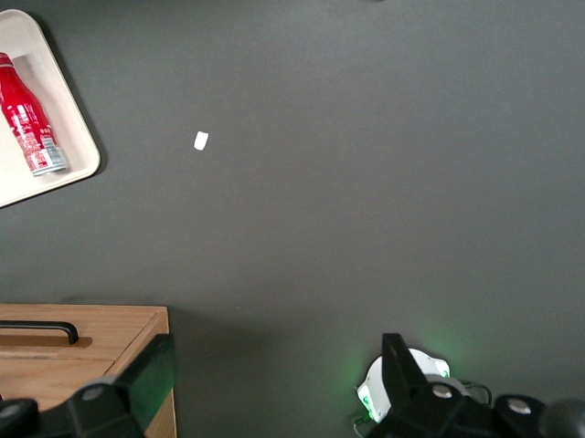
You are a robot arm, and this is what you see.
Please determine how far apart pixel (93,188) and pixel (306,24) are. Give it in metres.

They're about 0.454 metres apart.

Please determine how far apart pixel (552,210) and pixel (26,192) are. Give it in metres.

They're about 0.940 metres apart.

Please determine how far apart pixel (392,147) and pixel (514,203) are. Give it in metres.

They're about 0.251 metres apart.

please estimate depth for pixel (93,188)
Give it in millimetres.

The camera is 610 millimetres from pixel (93,188).

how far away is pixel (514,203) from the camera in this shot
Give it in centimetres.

63.6 centimetres from the camera.

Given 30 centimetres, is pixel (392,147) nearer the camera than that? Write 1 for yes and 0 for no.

0

